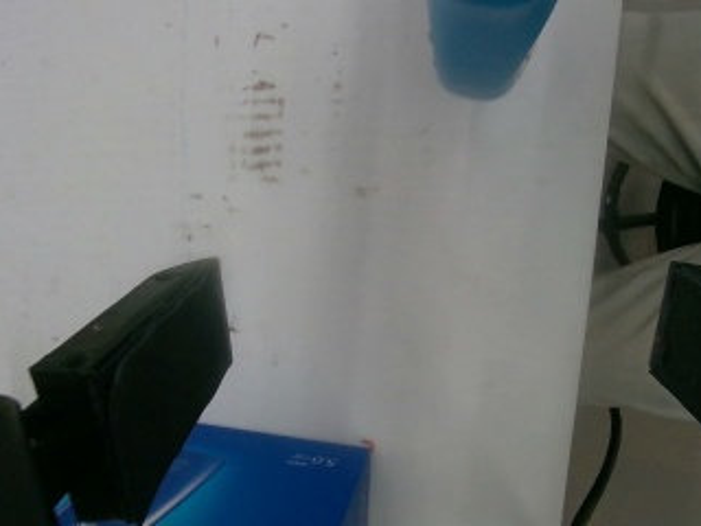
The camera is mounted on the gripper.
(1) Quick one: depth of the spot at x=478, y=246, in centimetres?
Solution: 32.3
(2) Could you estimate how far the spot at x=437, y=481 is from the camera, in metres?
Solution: 0.348
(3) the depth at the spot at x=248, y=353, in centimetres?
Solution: 37.0
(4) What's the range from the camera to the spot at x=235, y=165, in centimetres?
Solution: 35.6
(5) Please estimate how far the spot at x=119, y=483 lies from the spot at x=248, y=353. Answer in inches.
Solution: 12.1
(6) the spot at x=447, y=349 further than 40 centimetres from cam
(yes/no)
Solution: No
